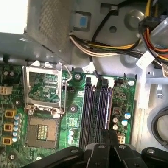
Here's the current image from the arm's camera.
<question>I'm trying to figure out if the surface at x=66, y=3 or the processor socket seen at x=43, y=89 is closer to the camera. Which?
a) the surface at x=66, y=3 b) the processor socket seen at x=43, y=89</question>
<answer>a</answer>
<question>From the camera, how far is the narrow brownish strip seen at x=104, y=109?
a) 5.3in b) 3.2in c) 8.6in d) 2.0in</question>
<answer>c</answer>
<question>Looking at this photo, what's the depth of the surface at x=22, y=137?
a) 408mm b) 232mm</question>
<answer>b</answer>
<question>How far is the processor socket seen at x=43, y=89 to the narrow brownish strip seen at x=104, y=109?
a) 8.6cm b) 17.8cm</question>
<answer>a</answer>
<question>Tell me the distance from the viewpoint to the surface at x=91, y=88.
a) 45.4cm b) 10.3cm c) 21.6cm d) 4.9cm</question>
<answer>c</answer>
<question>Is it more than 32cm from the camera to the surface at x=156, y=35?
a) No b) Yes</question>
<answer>a</answer>
